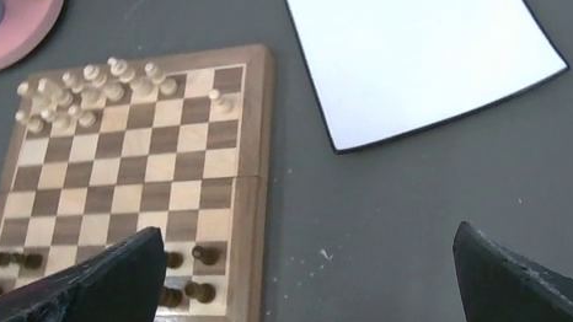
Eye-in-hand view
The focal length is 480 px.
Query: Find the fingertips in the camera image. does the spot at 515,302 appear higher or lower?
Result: lower
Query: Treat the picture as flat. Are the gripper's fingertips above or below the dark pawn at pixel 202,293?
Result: above
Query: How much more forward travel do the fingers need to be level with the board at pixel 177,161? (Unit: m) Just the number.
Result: 0.222
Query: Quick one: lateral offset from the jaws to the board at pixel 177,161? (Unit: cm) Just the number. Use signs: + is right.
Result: -13.4
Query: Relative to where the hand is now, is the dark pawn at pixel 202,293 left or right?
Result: left
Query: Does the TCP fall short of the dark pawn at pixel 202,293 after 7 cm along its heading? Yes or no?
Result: yes
